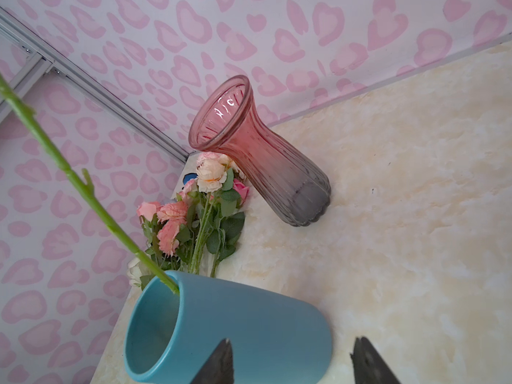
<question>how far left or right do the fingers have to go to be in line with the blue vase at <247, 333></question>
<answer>Left by 35 millimeters.</answer>
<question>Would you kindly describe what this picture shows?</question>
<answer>The picture shows a light blue vase with a green stem in it, a ribbed glass vase fading from pink-red to grey, and a bunch of pink and pale flowers on a light surface, with heart-patterned walls behind and the tips of a gripper at the bottom.</answer>
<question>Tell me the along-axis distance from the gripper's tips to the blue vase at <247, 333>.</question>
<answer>78 millimeters.</answer>
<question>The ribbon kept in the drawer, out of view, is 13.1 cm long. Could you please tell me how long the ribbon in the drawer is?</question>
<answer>The ribbon in the drawer is 13.1 cm long.</answer>
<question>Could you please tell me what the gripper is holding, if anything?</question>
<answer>The gripper doesn't appear to be holding anything between its fingers.</answer>
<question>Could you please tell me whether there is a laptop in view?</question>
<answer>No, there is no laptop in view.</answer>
